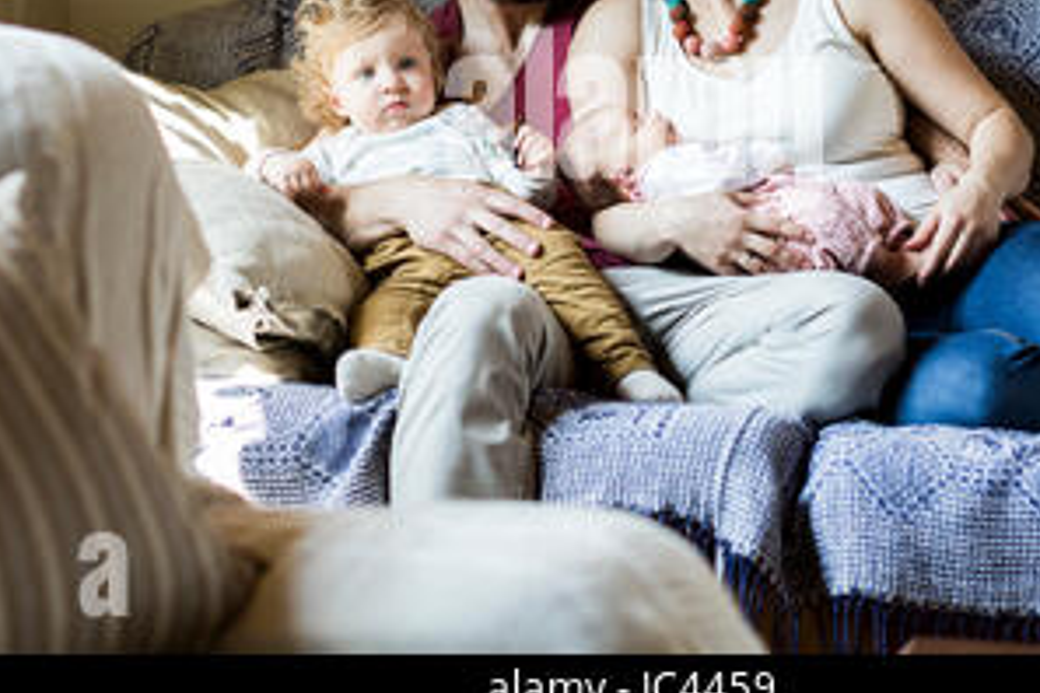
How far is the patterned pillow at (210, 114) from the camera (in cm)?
256.8
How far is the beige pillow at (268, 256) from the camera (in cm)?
219.1
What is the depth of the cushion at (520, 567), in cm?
114.4
